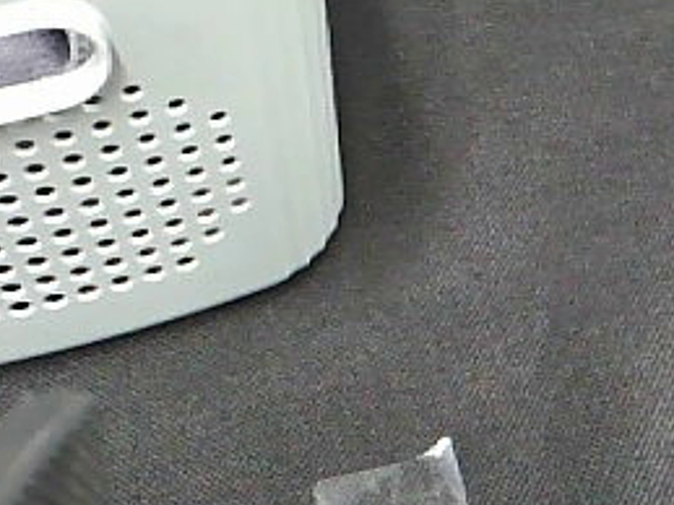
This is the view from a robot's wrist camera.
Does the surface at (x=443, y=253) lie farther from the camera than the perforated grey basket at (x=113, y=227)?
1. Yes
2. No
1
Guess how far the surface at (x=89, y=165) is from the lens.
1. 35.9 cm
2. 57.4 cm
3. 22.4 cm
1
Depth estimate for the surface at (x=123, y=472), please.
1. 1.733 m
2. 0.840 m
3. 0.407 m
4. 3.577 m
3
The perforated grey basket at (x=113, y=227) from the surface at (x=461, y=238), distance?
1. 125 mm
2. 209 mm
1
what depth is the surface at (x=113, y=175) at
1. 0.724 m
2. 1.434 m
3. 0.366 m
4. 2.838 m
3
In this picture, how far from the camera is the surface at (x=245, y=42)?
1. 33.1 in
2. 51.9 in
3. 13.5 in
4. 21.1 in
3
